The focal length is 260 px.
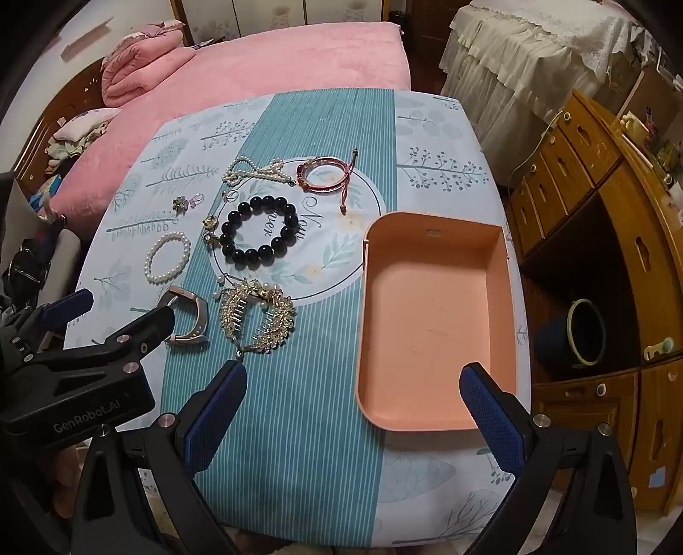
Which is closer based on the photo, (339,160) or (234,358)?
(234,358)

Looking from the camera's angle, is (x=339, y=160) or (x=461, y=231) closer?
(x=461, y=231)

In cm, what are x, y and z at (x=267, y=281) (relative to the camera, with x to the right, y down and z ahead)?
(-8.6, -1.2, 25.4)

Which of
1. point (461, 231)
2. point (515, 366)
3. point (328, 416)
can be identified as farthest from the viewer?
point (461, 231)

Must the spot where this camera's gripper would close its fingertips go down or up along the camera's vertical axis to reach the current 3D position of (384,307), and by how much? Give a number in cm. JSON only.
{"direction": "up", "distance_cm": 2.5}

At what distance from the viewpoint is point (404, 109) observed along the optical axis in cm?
36.1

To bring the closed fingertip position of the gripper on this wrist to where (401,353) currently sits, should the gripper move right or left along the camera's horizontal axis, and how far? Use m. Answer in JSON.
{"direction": "right", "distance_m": 0.043}

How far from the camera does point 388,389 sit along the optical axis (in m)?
0.214

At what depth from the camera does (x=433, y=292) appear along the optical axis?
24.5 cm

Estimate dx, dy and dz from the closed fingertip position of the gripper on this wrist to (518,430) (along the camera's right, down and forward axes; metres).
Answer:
(0.049, 0.005, -0.070)

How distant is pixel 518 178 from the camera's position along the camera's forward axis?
967 mm

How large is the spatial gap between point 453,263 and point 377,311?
9.6 cm

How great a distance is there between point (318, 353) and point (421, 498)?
0.168 m

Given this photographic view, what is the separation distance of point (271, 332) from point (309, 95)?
43.7 cm

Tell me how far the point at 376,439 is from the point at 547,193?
101.7cm

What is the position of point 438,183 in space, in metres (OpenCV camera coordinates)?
(0.108, -0.139, 0.297)

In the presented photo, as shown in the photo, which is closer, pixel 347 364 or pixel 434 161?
pixel 347 364

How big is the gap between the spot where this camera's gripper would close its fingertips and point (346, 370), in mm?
99

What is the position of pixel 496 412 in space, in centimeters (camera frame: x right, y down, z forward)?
(4.9, 4.0, 7.3)

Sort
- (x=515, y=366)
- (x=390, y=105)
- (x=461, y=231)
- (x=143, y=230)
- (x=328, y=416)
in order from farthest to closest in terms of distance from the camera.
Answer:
(x=390, y=105)
(x=143, y=230)
(x=461, y=231)
(x=328, y=416)
(x=515, y=366)

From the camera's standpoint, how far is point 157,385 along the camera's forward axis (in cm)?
21.5

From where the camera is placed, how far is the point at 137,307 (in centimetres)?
24.6

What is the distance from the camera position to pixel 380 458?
0.194 m

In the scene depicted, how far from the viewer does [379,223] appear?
22.2 cm

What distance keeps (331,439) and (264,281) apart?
0.164 meters

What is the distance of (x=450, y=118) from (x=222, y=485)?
0.598 meters

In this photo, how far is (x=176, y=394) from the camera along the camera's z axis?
213mm
